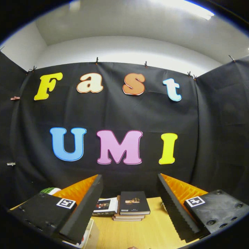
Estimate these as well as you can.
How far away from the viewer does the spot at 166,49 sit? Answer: 1.197 metres
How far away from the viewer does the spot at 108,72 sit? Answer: 0.964 metres
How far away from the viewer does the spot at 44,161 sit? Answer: 0.779 metres
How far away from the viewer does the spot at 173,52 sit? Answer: 1.197 metres
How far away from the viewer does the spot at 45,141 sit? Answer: 0.828 metres
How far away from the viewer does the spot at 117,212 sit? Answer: 0.430 metres
